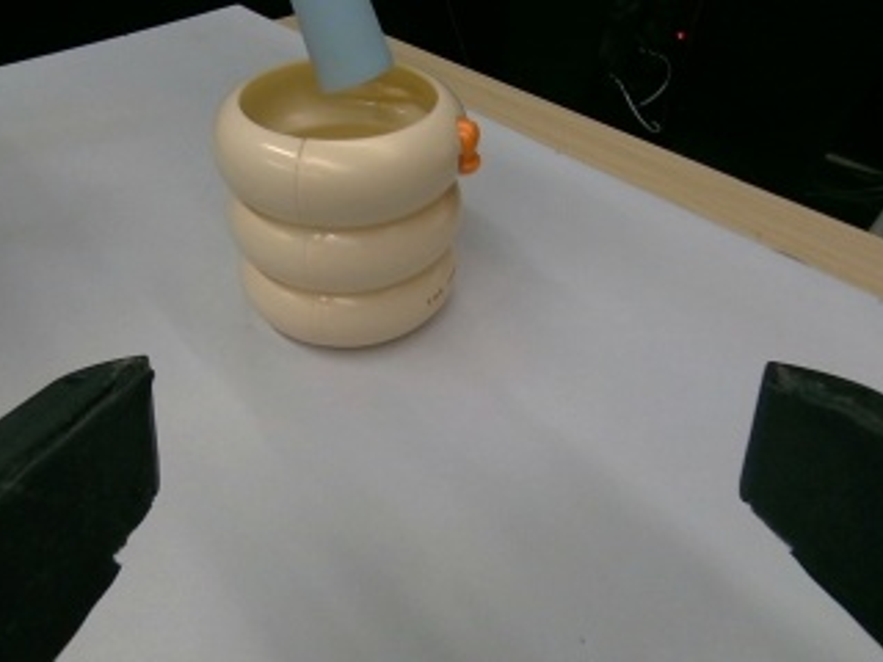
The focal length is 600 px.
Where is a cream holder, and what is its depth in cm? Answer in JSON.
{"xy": [343, 161], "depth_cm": 20.8}
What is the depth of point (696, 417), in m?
0.245
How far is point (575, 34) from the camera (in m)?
1.272
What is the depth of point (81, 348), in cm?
27.6
